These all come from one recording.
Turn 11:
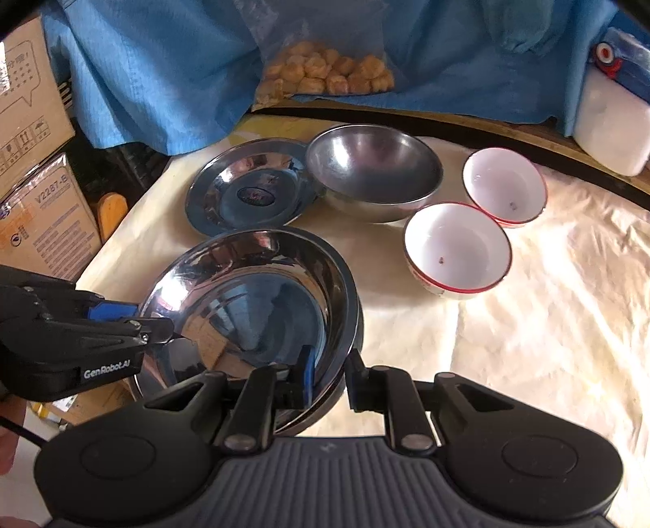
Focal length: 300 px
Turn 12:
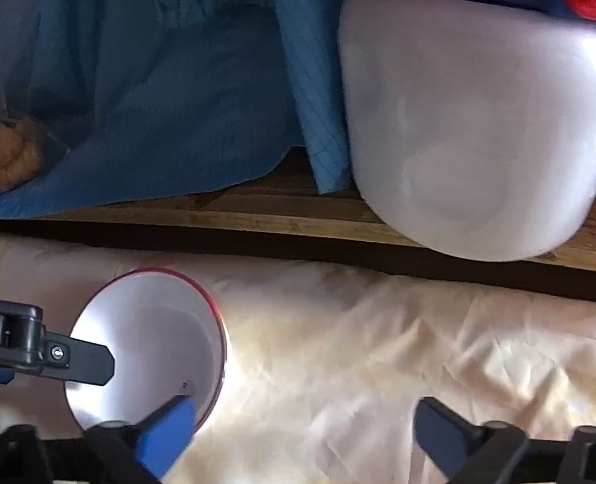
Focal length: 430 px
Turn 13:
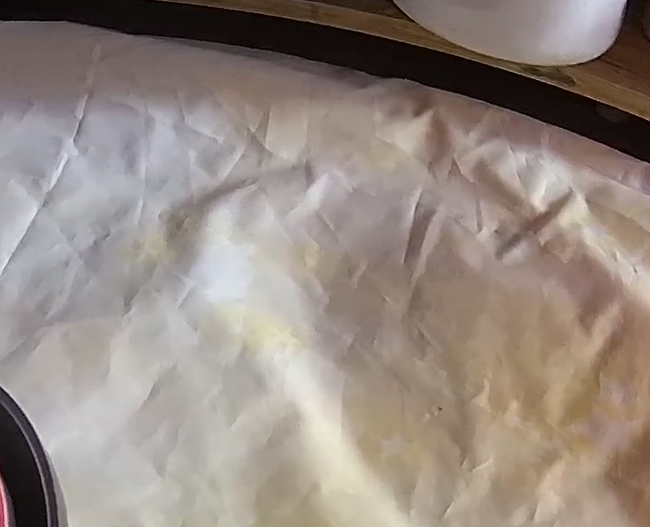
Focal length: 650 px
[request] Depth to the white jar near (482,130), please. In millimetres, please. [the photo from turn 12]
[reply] 119 mm
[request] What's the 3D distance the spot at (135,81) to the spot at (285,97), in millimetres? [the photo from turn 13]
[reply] 72 mm
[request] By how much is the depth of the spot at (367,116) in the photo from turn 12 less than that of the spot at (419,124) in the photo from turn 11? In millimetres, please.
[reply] 152 mm
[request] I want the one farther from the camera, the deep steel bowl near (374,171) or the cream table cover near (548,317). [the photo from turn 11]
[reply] the deep steel bowl
